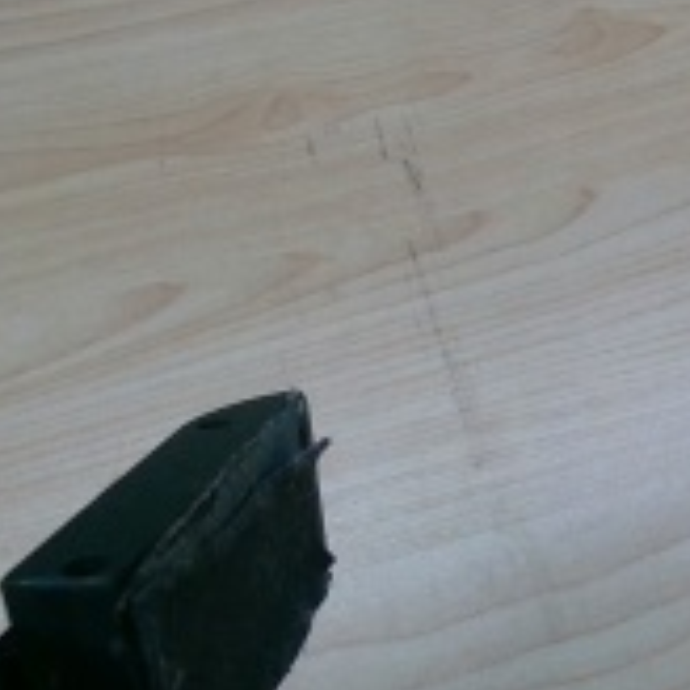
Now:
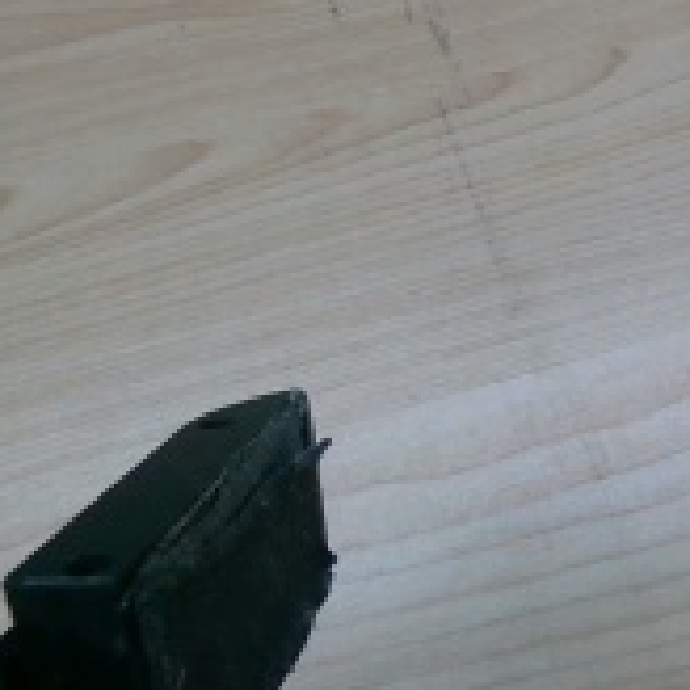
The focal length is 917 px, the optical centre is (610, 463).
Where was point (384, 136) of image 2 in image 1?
[355, 279]
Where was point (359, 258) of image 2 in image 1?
[326, 407]
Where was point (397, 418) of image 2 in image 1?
[357, 577]
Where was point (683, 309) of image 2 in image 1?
[646, 462]
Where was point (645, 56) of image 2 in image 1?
[615, 197]
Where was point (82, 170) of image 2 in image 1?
[55, 313]
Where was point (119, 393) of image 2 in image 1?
hidden
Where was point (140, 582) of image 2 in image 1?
on the gripper
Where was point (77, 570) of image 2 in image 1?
on the gripper
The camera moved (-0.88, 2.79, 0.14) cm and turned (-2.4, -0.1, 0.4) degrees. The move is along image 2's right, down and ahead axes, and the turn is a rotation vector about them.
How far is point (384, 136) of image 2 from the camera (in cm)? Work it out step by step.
Match in image 1: (355, 279)
Lens distortion: small
Without the rotation = (355, 279) rotated by (2.4, 0.1, -0.4) degrees = (353, 241)
Parallax in y = 241 - 136 = 105 px
Pixels from centre = 241 - 463 = -222 px
Depth = (focal length × move down - pixels from centre × move ahead) / parallax = (917 × 2.79 - (-222) × 0.14) / 105 = (2558.43 - (-31.08)) / 105 = 2589.51 / 105 = 24.7 cm
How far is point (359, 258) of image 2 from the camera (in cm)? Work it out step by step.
Match in image 1: (326, 407)
Lens distortion: small
Without the rotation = (326, 407) rotated by (2.4, 0.1, -0.4) degrees = (326, 370)
Parallax in y = 370 - 258 = 112 px
Pixels from centre = 370 - 463 = -93 px
Depth = (focal length × move down - pixels from centre × move ahead) / parallax = (917 × 2.79 - (-93) × 0.14) / 112 = (2558.43 - (-13.02)) / 112 = 2571.45 / 112 = 23.0 cm
